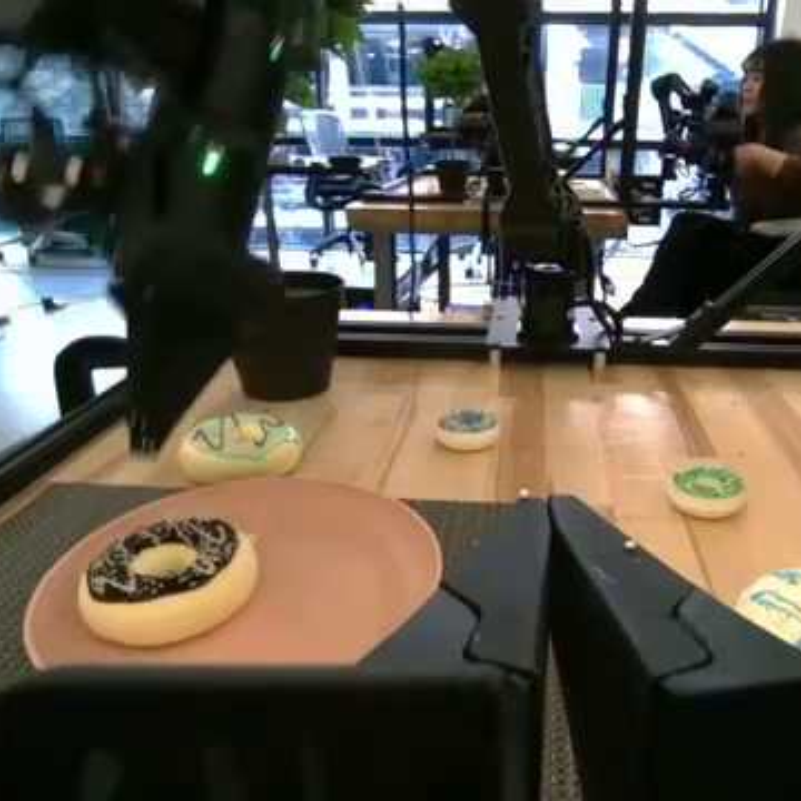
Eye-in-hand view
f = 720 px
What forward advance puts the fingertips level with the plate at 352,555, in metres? 0.255 m
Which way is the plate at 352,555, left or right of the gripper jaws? left
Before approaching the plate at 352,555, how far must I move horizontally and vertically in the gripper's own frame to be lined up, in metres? left: 0.086 m, then down: 0.160 m
